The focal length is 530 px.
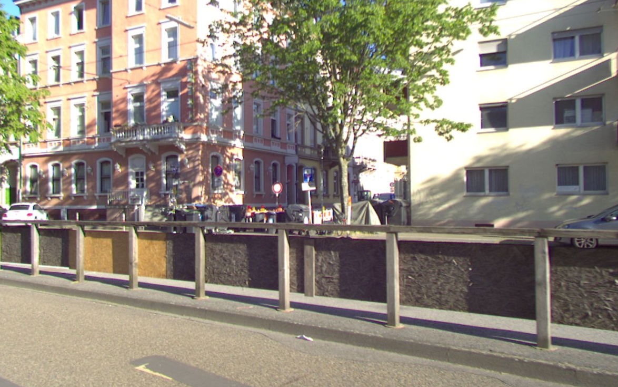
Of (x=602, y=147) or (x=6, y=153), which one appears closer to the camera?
(x=602, y=147)

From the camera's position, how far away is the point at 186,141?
1169 inches

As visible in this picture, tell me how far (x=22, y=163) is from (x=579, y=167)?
3413 cm

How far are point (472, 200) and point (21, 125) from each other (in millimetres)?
26468

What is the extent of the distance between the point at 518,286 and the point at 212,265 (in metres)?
3.83

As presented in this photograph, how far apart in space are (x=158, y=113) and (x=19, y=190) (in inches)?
548

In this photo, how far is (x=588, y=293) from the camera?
484 cm

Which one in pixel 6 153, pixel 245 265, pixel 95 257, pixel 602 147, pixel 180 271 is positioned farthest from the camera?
pixel 6 153

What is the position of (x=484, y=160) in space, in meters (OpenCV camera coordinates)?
(7.74, -1.47, 24.48)

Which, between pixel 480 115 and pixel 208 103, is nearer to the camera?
pixel 480 115

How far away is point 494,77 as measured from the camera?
80.0ft

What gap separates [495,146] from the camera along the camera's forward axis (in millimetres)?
24328

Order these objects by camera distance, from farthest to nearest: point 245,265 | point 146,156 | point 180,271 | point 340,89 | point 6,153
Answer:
point 6,153 → point 146,156 → point 340,89 → point 180,271 → point 245,265

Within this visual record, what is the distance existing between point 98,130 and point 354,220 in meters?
19.5

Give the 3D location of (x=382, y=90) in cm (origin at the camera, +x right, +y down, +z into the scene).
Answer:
(283, -394, 2110)

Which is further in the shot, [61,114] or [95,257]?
[61,114]

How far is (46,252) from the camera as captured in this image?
9.29m

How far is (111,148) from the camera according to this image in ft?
107

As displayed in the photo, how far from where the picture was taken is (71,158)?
33.8 meters

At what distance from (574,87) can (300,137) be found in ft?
74.3

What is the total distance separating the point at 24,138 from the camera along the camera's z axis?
32.1 meters

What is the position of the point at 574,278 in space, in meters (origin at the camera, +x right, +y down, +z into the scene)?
(2.32, 0.73, 4.93)

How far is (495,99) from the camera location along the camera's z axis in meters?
24.4
